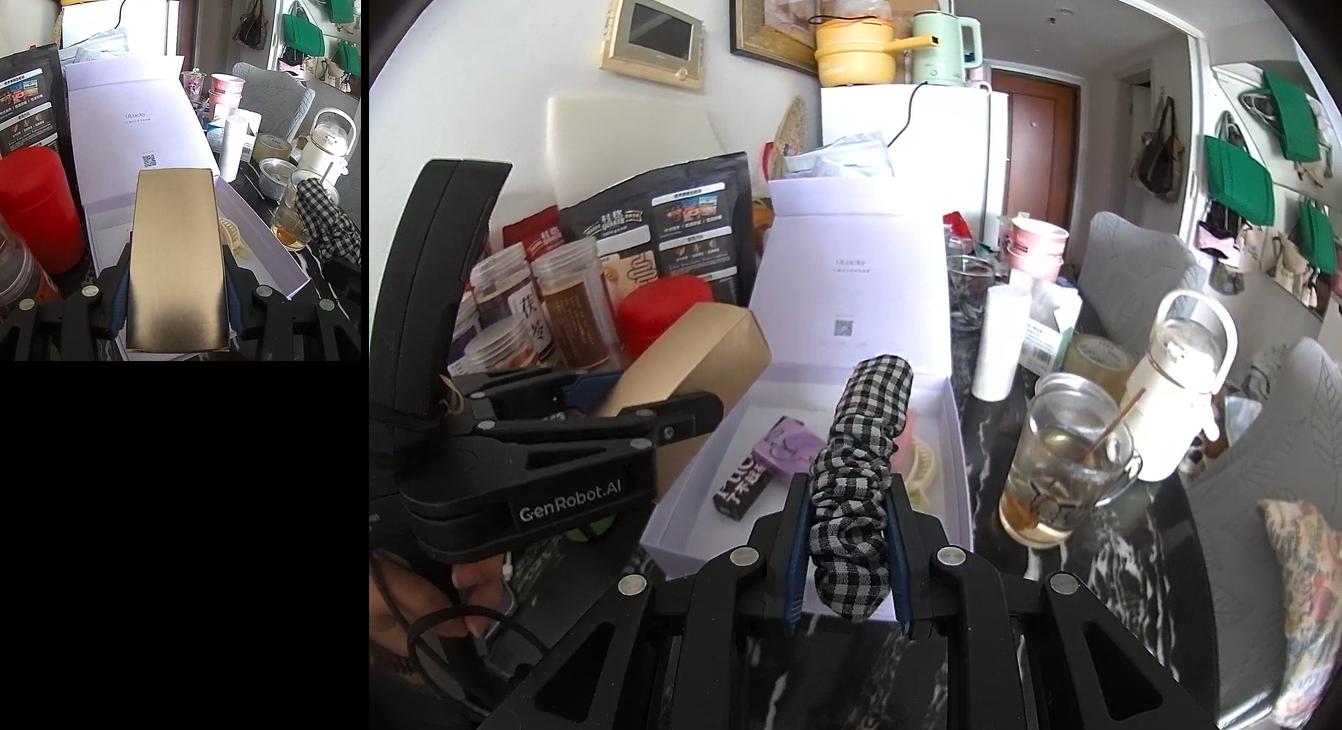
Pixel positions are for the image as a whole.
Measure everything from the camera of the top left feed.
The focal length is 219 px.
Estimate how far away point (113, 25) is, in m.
0.68
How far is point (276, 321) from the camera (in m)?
0.06
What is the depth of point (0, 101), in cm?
20.0
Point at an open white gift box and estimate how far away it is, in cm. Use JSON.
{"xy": [261, 232], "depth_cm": 28.6}
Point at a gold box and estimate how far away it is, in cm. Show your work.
Location: (177, 257)
Edge pixels: (130, 261), (223, 261)
Size in pixels = 223 - 130 = 93 px
Physical size ≈ 4.4 cm
Distance = focal length · physical size / size in pixels = 219 · 4.4 / 93 = 10.4 cm
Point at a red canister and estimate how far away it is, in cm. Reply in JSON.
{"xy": [32, 208], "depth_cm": 18.5}
